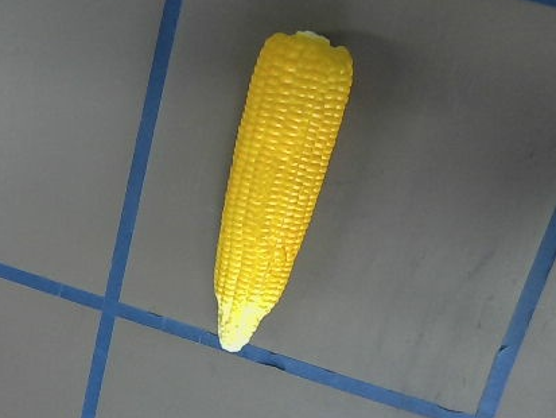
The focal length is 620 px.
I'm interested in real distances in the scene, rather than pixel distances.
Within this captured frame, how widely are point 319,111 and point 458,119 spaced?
0.271 feet

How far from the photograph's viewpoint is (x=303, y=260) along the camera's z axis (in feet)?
1.218

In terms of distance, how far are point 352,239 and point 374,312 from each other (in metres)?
0.046

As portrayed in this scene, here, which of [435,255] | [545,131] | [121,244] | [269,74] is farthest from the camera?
[121,244]

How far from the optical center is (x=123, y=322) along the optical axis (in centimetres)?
39.6

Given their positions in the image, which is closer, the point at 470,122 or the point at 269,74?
the point at 269,74

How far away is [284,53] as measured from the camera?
0.308 meters

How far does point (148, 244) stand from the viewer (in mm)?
383

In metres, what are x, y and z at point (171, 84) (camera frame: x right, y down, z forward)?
(-0.062, -0.073, 0.360)

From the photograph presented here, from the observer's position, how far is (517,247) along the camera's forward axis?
35.2cm

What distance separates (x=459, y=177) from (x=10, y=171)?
0.891 feet

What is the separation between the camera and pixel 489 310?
0.362 metres

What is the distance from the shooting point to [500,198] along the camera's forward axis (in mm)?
348

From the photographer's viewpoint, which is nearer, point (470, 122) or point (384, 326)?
point (470, 122)

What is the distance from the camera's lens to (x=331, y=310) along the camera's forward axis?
37.5 centimetres

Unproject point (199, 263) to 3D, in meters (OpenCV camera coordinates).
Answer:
(-0.048, 0.034, 0.381)

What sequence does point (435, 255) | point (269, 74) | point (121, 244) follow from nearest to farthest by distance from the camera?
point (269, 74), point (435, 255), point (121, 244)

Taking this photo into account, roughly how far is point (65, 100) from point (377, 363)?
24.6 centimetres

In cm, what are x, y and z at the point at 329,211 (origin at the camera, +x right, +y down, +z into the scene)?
(2.9, 0.1, 36.3)

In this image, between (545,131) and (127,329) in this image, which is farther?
(127,329)

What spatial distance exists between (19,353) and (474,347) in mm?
292

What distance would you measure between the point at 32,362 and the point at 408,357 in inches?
9.69

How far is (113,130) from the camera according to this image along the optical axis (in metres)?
0.370
